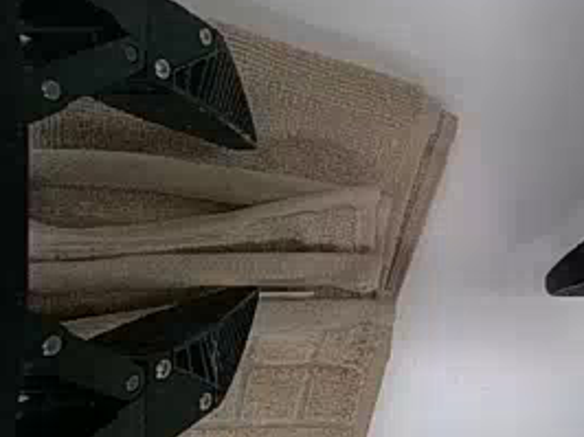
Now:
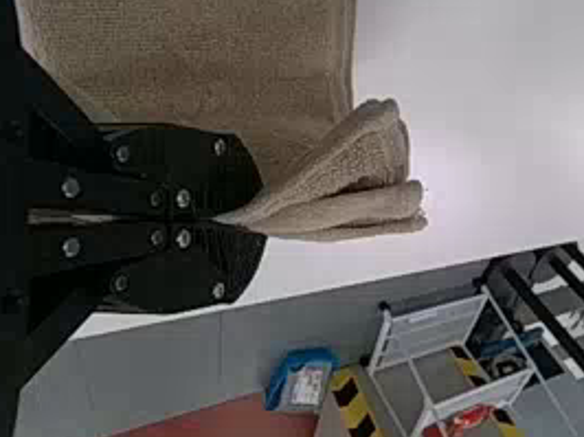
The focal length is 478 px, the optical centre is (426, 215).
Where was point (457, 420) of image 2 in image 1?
out of view
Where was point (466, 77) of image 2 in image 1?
[521, 409]
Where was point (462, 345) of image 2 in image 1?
out of view
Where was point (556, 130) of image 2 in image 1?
out of view
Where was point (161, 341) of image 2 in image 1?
out of view
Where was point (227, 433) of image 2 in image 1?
out of view
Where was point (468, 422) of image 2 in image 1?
out of view
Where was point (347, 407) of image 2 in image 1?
out of view
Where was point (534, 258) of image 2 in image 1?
out of view
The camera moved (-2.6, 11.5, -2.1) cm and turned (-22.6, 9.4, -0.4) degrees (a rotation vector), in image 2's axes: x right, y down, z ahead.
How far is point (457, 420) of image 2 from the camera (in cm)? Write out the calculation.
Match in image 1: out of view, so can't triangulate
Estimated depth ≈ 190.7 cm
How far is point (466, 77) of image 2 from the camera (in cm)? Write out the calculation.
Match in image 1: (521, 409)
Lens distortion: small
With the camera's turn undone = (521, 409) rotated by (22.6, -9.4, 0.4) degrees = (436, 209)
Shift in y = 209 - 77 = 132 px
Pixels from centre = 209 - 215 = -6 px
Depth = (focal length · move down - pixels from centre · move ahead) / shift = (478 · 11.5 - (-6) · (-2.1)) / 132 = (5497 - 12.6) / 132 = 5484.4 / 132 = 41.5 cm
